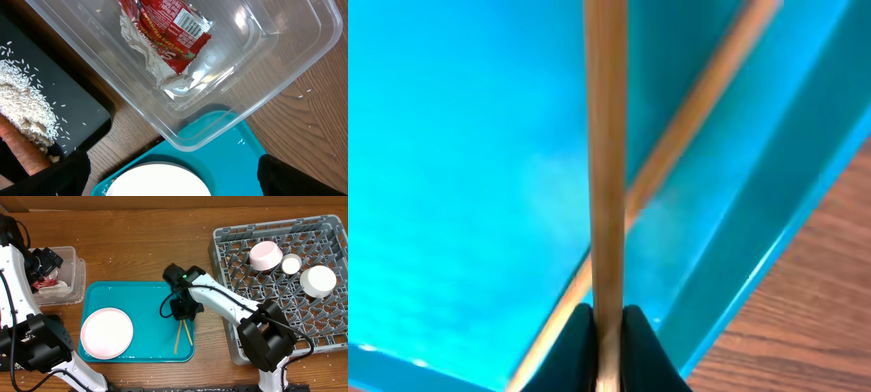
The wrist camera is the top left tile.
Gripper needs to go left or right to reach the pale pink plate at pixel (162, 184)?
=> Left
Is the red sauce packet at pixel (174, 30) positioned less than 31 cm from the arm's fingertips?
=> Yes
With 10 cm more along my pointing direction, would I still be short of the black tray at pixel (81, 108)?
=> Yes
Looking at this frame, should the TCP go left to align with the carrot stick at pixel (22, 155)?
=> Yes
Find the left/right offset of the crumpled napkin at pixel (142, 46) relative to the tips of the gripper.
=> 3.9 cm to the left
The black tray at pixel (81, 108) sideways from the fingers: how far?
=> 14.2 cm to the left
